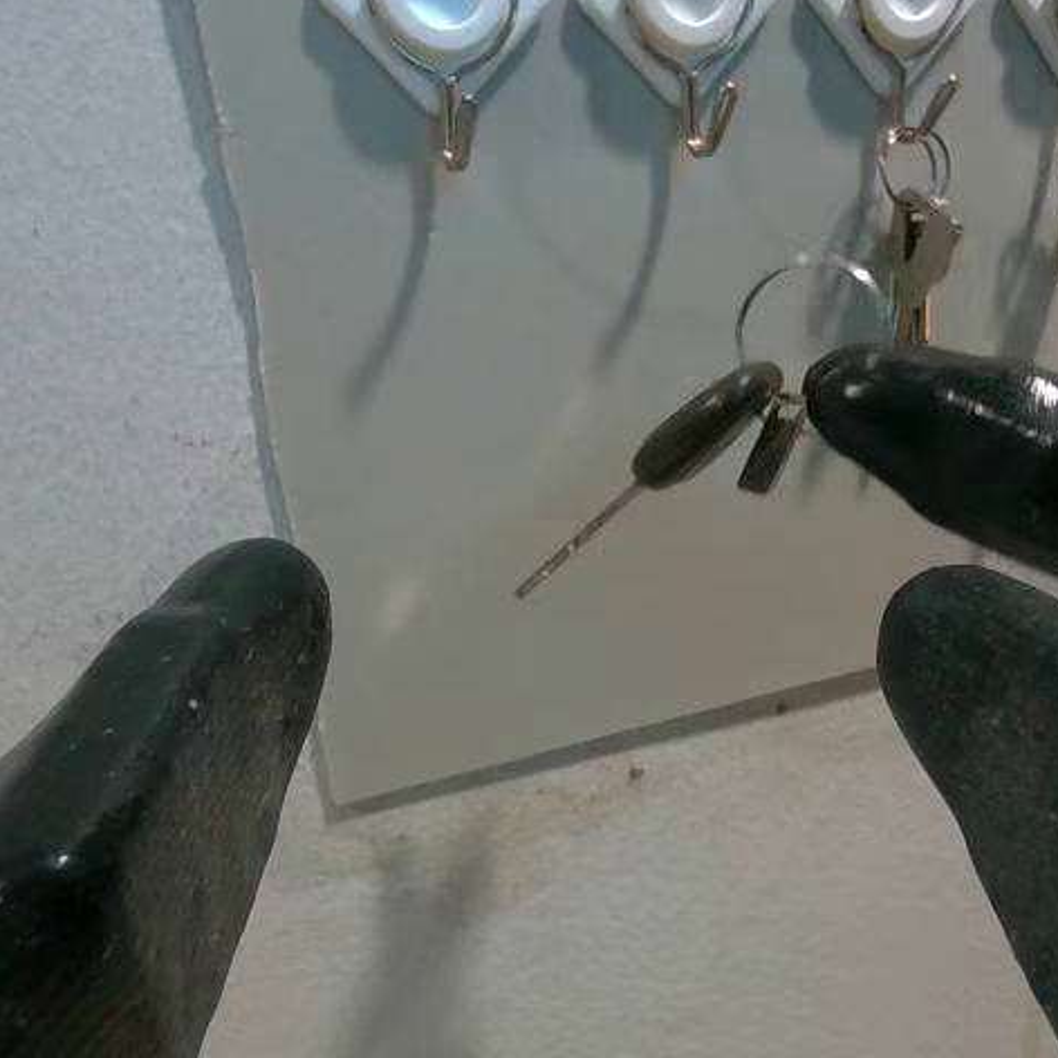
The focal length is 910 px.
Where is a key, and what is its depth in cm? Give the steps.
Position in the image: (924, 227)
Edge pixels: (892, 264), (947, 271)
Apparent span = √((947 − 892)² + (271 − 264)²) = 55 px
Physical span ≈ 1.5 cm
Depth = focal length × physical span / apparent span = 910 × 1.5 / 55 = 24.8 cm
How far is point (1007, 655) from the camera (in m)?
0.080
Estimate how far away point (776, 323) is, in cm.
25.5
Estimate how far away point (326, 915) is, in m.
0.275
